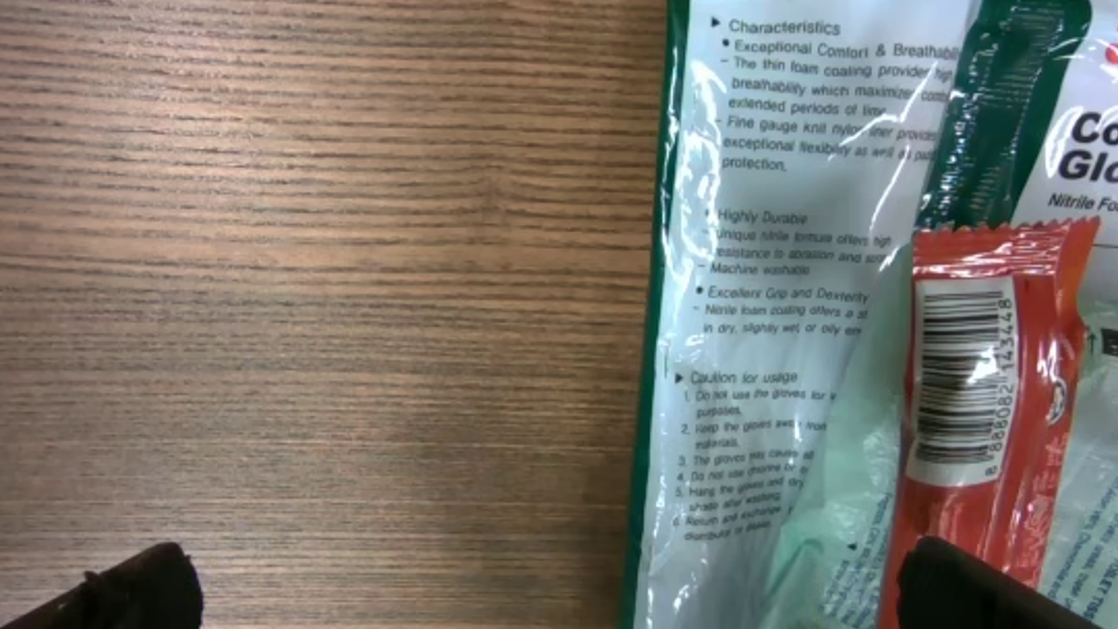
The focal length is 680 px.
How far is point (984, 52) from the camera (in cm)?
12.3
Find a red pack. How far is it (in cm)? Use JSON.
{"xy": [996, 278], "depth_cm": 9.9}
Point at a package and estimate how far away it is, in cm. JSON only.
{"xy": [812, 52], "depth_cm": 12.3}
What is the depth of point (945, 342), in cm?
9.9
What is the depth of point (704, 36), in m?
0.124
